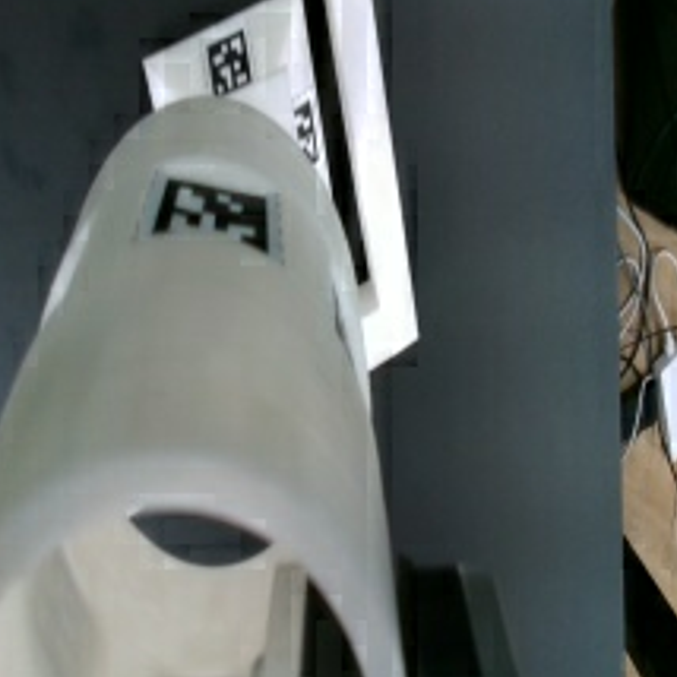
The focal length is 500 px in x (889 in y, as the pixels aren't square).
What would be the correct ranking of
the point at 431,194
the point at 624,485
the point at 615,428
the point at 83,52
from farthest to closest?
1. the point at 624,485
2. the point at 615,428
3. the point at 431,194
4. the point at 83,52

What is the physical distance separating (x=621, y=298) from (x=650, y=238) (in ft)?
0.375

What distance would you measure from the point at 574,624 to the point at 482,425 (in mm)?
144

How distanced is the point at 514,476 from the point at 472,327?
0.079 metres

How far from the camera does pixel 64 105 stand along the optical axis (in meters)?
0.270

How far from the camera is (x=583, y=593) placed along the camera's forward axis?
1.326 feet

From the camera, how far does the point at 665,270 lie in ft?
4.423

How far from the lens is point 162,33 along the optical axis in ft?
0.887

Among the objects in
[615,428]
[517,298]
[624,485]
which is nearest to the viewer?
[517,298]

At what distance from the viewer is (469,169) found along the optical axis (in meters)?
0.314

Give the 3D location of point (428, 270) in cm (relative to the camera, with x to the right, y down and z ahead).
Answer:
(5.9, -2.5, 32.4)

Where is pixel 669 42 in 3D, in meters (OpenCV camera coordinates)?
(0.778, -0.392, 1.163)

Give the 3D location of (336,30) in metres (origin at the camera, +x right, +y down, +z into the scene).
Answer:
(-0.001, -0.089, 0.255)

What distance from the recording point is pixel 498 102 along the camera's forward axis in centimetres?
30.8

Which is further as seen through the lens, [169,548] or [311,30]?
[169,548]

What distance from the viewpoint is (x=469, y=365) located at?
0.343 metres

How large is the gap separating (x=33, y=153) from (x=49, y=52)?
3.2cm

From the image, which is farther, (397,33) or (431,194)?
(431,194)

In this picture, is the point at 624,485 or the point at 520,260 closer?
the point at 520,260

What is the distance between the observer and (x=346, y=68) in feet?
0.850

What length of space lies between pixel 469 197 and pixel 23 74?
10.06 inches

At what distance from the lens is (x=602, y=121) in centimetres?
32.2

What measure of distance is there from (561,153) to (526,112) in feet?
0.100
